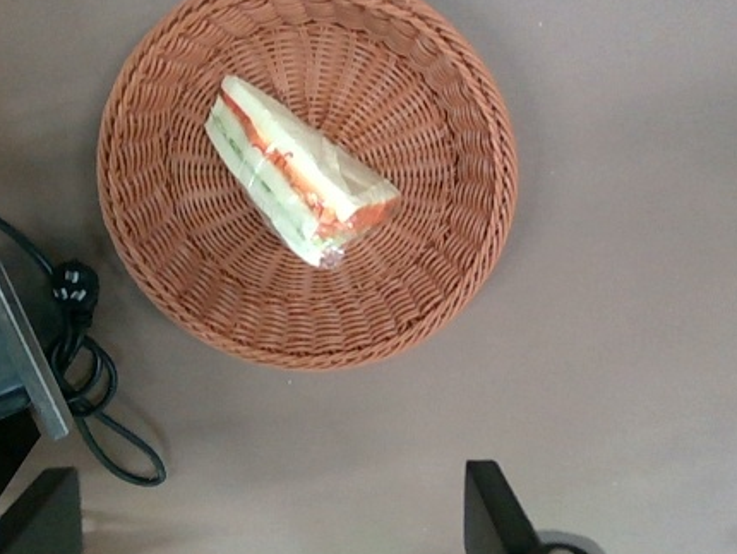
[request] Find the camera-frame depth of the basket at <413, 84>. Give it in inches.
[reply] 18.6 inches or so.
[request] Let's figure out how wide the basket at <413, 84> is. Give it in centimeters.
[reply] Probably around 28.6 centimeters.
